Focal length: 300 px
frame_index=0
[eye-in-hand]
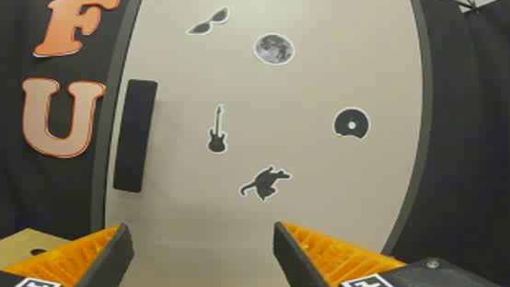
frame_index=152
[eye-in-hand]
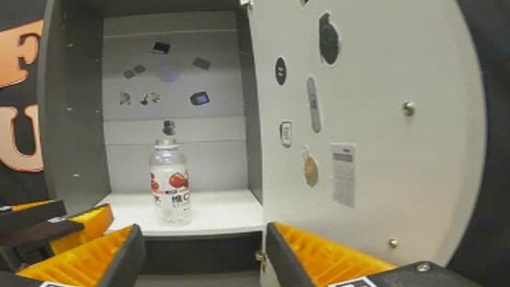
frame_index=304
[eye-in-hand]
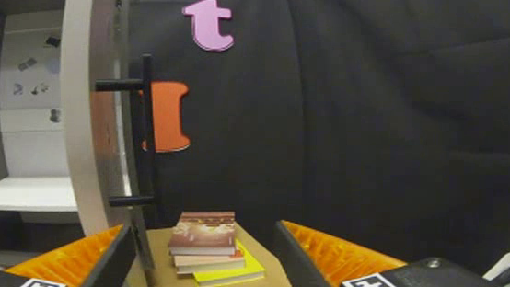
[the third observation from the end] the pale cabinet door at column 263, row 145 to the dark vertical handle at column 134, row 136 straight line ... 141 mm
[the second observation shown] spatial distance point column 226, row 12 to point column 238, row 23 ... 50 mm
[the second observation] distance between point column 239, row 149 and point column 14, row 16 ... 832 mm
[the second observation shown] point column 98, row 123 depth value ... 532 mm
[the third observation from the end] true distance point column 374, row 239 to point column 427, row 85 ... 237 mm
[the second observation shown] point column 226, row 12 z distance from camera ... 591 mm
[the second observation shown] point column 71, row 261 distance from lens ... 89 mm
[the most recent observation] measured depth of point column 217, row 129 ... 1106 mm
